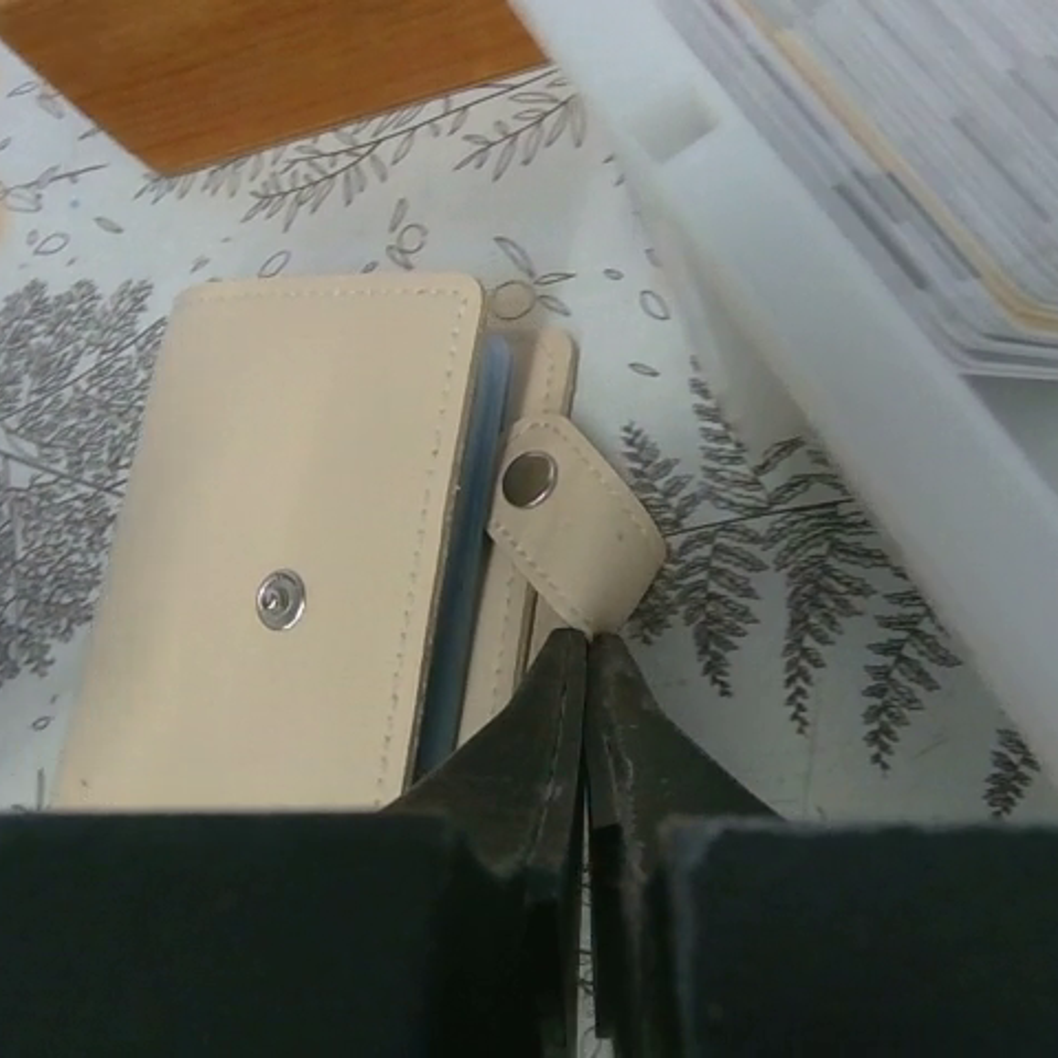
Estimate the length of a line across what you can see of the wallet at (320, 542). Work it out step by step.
True size ≈ 8.5 cm
Edge pixels: (115, 542), (662, 542)
Apparent size = 662 − 115 = 547 px
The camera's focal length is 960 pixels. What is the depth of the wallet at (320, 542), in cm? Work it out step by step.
Distance = focal length × true size / apparent size = 960 × 8.5 / 547 = 14.9 cm
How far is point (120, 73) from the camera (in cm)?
17.5
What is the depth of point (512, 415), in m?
0.155
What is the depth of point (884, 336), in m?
0.072
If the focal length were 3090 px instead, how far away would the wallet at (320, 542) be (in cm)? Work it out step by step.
Distance = focal length × true size / apparent size = 3090 × 8.5 / 547 = 48.0 cm
